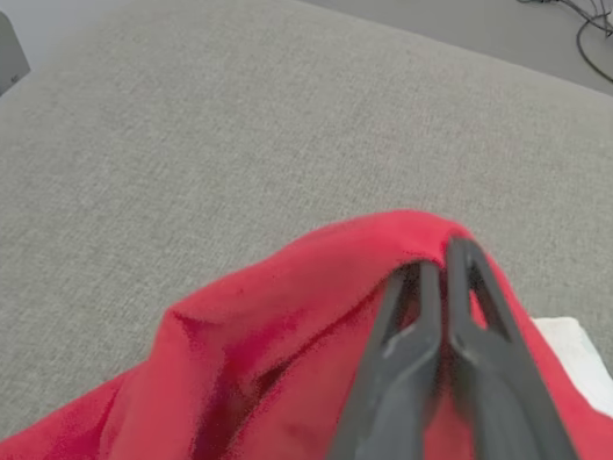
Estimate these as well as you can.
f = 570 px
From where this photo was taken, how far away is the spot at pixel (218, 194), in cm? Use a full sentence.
The z-distance from the camera to the spot at pixel (218, 194) is 31.6 centimetres.

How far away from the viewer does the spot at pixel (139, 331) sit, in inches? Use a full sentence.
The depth of the spot at pixel (139, 331) is 10.6 inches.

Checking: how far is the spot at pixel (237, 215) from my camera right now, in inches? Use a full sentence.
The distance between the lens and the spot at pixel (237, 215) is 12.1 inches.

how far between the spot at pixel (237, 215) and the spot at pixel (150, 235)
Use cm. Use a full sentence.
The spot at pixel (237, 215) and the spot at pixel (150, 235) are 4.1 centimetres apart.

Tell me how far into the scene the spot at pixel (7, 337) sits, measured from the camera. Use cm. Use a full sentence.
The spot at pixel (7, 337) lies at roughly 27.4 centimetres from the camera.

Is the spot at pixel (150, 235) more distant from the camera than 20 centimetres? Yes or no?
Yes.

